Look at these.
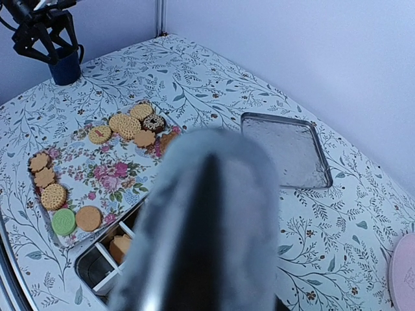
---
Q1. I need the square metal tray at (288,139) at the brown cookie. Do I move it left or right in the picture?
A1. Left.

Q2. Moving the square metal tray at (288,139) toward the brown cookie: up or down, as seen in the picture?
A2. Down.

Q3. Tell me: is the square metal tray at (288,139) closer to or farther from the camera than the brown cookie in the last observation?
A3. Farther.

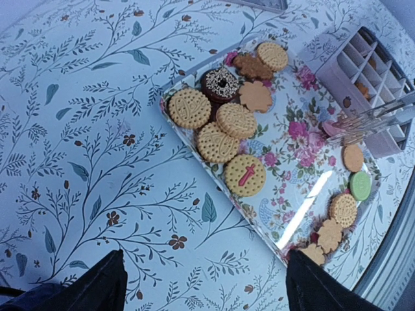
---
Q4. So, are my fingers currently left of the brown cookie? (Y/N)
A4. Y.

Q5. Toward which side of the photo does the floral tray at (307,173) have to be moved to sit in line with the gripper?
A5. Left.

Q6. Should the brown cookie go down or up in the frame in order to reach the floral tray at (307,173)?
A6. Down.

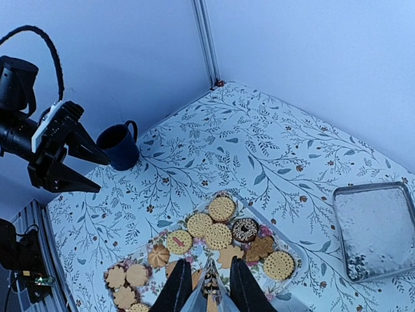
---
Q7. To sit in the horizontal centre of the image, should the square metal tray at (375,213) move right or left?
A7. Left.

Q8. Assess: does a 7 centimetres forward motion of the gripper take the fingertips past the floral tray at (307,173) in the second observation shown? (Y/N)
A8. N.

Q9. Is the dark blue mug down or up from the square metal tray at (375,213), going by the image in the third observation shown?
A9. Up.

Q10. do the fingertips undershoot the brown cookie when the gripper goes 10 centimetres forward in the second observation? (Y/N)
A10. Y.

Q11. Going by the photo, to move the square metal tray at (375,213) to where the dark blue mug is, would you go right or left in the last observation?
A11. Left.

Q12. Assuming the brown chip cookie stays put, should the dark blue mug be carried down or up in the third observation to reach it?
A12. Down.

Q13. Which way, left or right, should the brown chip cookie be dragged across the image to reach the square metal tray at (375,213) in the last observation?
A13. Right.

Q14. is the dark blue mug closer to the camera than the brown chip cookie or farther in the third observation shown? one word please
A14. Farther.

